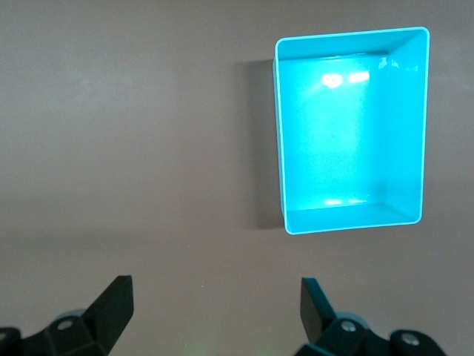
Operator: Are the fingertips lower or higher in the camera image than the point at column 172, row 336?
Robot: Higher.
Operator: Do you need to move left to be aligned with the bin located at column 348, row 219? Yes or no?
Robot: No.
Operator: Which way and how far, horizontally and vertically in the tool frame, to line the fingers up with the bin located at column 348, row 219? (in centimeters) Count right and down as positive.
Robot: (21.8, 5.7)
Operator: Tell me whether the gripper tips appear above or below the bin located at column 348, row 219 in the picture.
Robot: Below.
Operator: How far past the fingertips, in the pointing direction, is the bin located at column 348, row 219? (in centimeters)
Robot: 36.3
